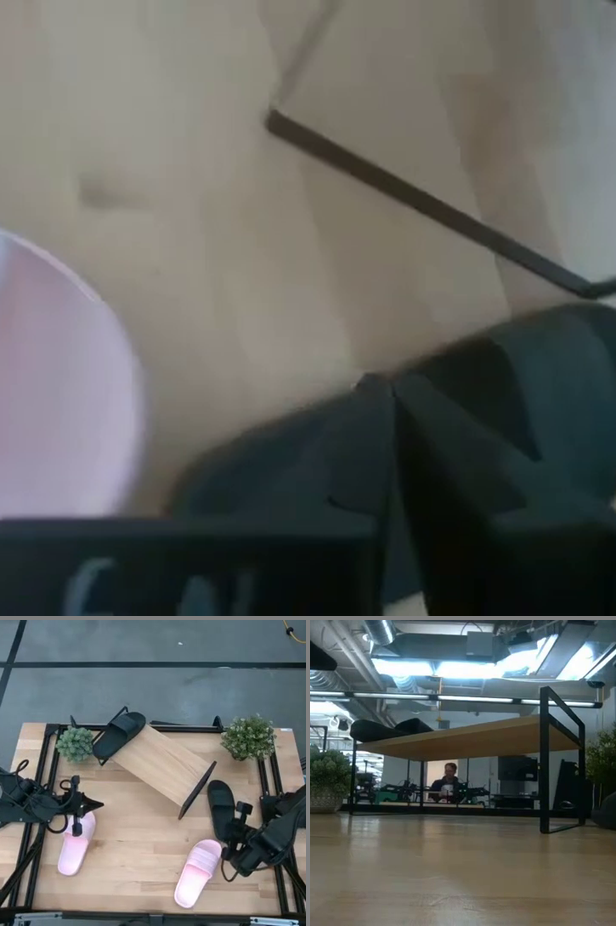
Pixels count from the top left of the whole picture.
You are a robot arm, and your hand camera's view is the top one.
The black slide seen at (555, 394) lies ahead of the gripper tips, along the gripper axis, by 4 inches.
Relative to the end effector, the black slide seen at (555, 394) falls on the right.
